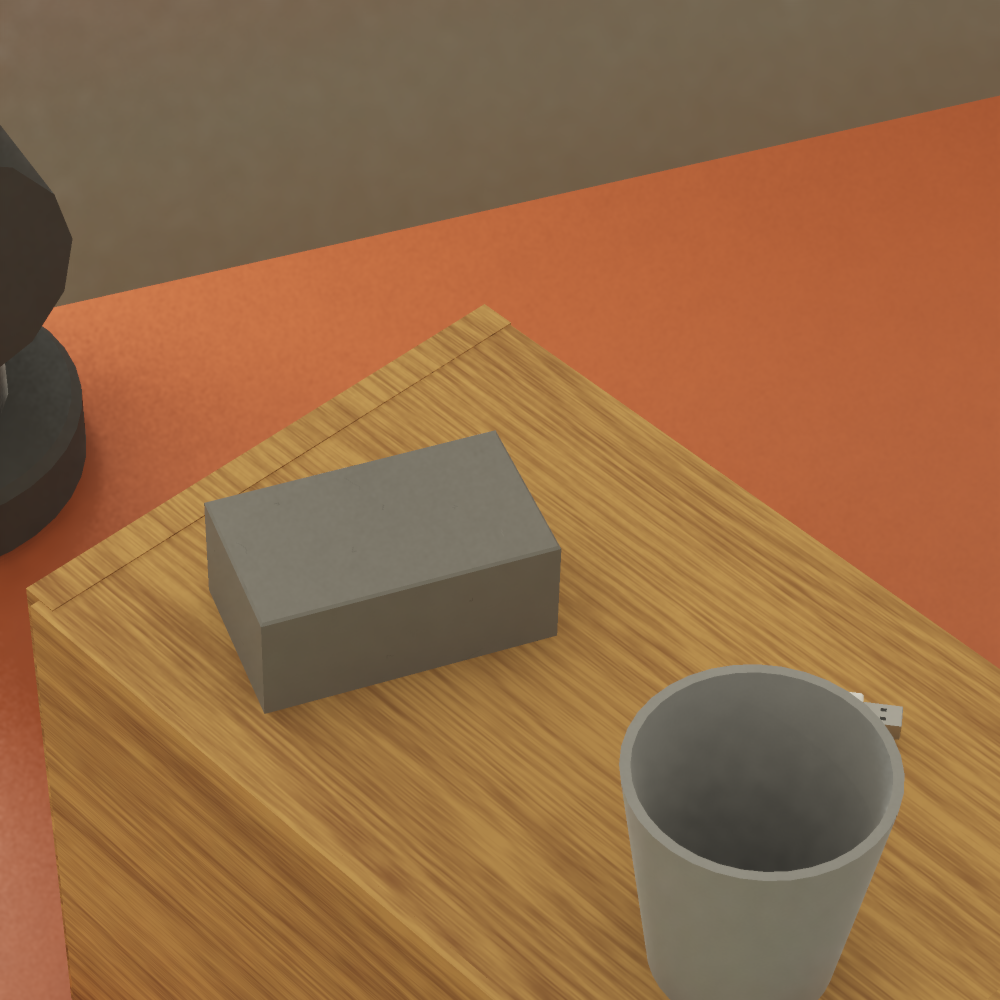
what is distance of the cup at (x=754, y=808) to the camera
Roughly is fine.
946mm
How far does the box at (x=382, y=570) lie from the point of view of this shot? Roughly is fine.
996mm
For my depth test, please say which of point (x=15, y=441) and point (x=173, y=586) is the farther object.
point (x=15, y=441)
